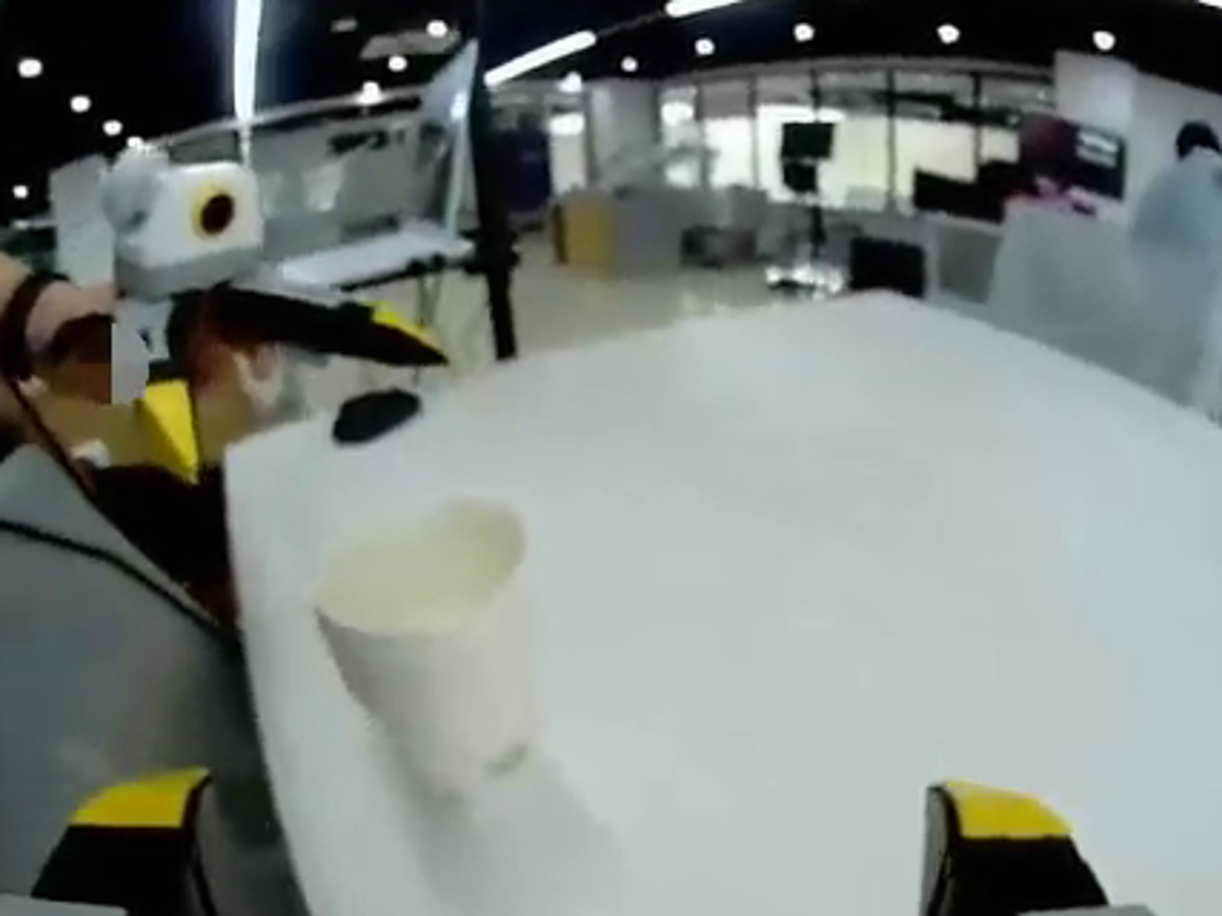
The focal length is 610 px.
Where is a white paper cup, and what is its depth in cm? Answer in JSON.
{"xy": [430, 634], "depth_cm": 15.7}
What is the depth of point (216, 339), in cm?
28.3
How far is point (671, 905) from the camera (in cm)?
18.4
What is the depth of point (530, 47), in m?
4.362
